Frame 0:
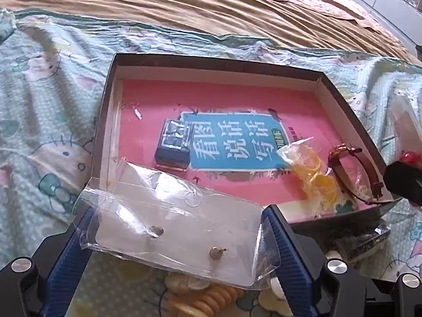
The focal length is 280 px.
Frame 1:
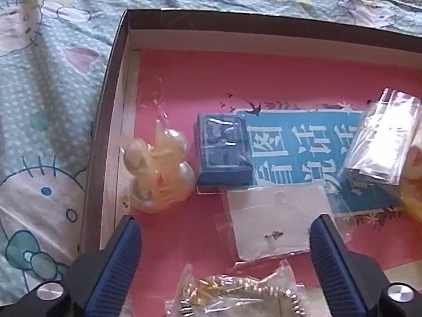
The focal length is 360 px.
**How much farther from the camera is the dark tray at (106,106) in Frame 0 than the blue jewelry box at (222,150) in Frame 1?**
0.078 m

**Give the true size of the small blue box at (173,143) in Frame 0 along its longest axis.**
approx. 0.045 m

